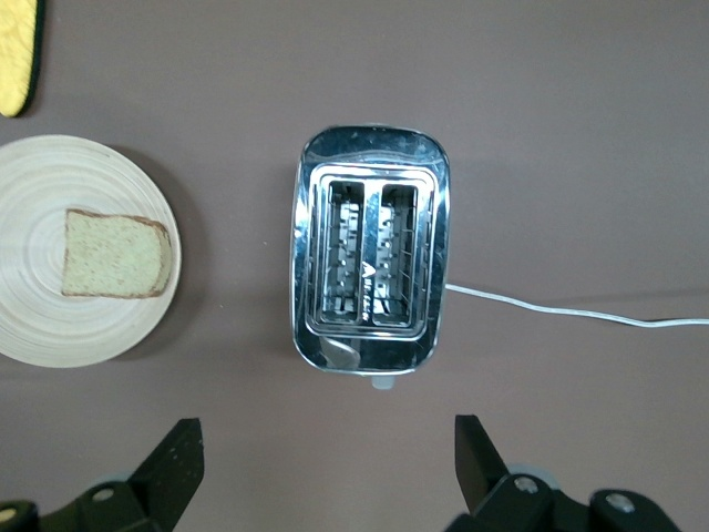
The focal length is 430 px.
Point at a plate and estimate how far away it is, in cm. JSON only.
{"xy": [52, 174], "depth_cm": 56.7}
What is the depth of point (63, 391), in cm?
62.1
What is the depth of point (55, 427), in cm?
62.4
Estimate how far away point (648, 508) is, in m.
0.094
